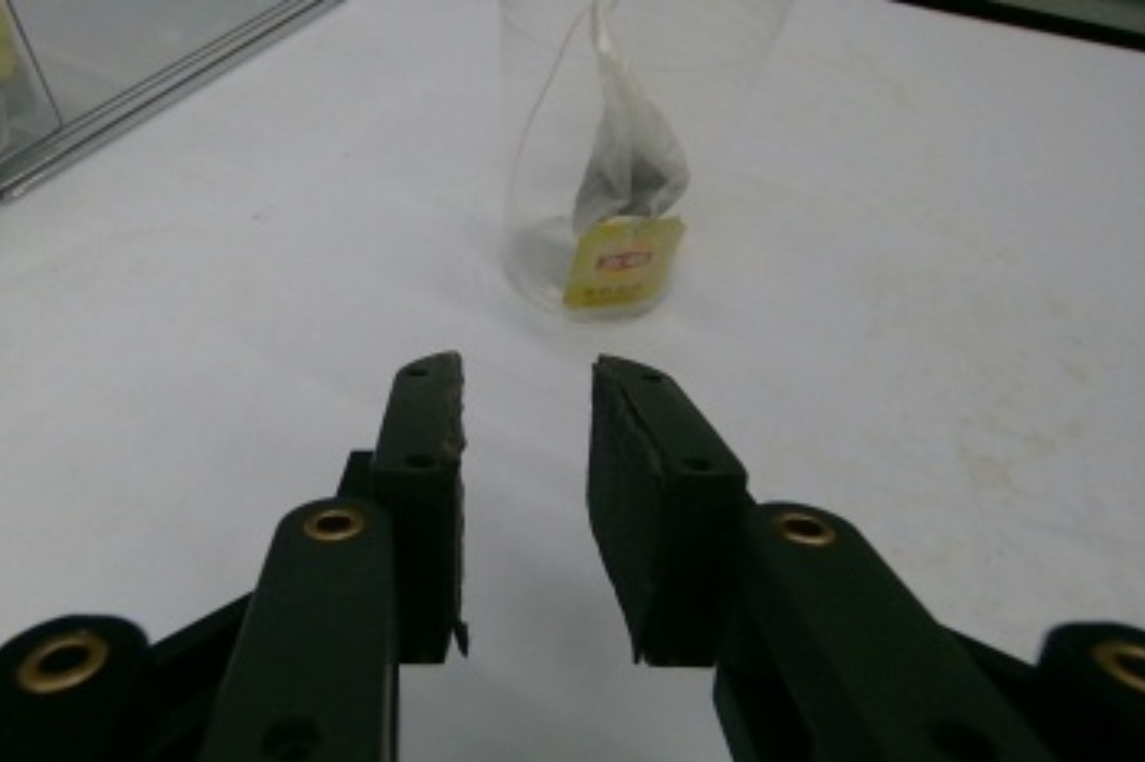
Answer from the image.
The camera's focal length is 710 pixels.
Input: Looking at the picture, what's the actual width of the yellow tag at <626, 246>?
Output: Approximately 26 millimetres.
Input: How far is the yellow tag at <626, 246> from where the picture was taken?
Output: Approximately 175 millimetres.
